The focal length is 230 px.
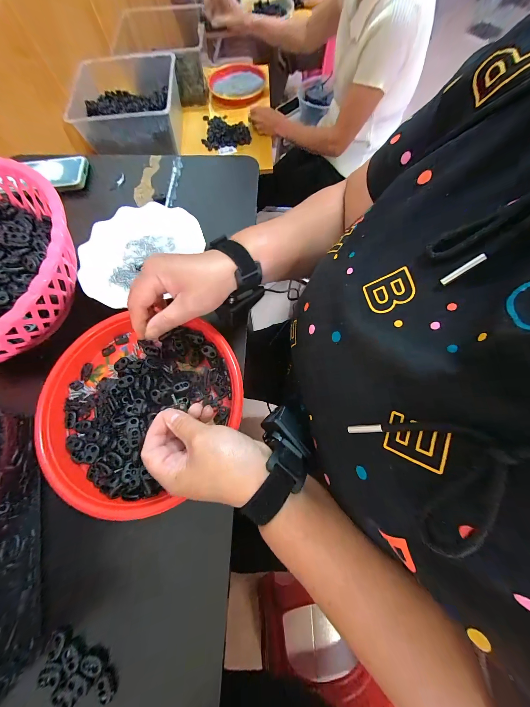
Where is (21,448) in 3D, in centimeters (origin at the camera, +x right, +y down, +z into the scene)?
(-27.8, 10.9, 26.8)

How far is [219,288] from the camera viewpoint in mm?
251

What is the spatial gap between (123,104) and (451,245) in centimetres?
108.3

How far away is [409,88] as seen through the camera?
24.76 inches

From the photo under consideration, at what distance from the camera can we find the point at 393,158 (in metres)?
0.23

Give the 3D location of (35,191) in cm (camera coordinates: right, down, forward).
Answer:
(-30.5, -21.5, 31.3)

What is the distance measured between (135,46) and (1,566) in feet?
4.99

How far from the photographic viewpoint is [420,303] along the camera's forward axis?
0.17 meters

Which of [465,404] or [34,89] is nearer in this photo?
[465,404]

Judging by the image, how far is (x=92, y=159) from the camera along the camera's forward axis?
1.431 feet

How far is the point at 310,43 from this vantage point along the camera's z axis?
2.616 feet

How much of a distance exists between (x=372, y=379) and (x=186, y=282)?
0.632 ft

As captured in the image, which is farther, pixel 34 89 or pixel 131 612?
pixel 34 89

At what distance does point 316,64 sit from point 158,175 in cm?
143.8

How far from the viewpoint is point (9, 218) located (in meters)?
0.32

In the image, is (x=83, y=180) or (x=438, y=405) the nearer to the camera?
(x=438, y=405)

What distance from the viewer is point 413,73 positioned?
1.974 feet

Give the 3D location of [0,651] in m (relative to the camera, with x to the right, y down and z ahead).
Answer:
(-0.229, 0.257, 0.203)

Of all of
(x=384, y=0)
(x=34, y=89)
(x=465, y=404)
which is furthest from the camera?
(x=34, y=89)

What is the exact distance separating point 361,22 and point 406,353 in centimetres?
88.0

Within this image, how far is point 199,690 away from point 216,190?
29.14 inches

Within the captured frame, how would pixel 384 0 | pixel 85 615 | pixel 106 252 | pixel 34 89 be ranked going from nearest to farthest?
pixel 85 615 → pixel 106 252 → pixel 384 0 → pixel 34 89

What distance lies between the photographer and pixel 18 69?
58.0cm
